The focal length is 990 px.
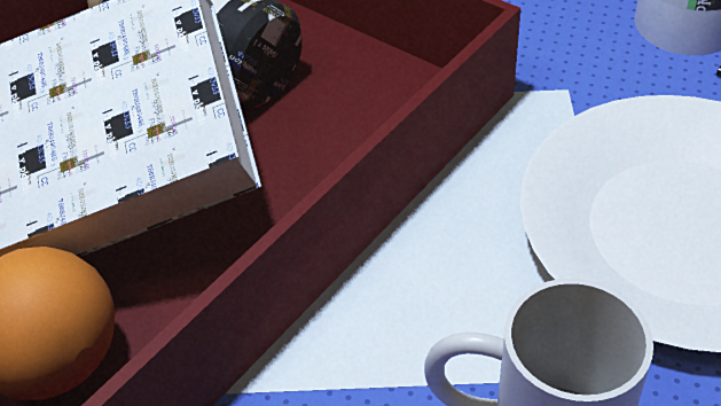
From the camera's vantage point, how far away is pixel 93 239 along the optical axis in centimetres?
53.9

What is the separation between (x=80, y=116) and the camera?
1.787ft

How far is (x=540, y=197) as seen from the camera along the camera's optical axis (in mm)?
595

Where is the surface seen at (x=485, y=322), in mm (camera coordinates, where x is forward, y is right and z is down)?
(556, 70, 67)

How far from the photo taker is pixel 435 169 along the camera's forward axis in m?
0.63

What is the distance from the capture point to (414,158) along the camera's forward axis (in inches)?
23.54

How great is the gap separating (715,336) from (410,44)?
304 millimetres

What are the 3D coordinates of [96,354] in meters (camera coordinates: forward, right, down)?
(0.513, -0.135, 0.078)

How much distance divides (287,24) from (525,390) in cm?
32.4

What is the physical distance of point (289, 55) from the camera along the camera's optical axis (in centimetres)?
67.3

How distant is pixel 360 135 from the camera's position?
660 mm

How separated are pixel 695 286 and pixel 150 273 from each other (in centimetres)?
31.7

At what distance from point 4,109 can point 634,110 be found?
1.275ft

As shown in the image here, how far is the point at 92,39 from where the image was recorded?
1.861 ft
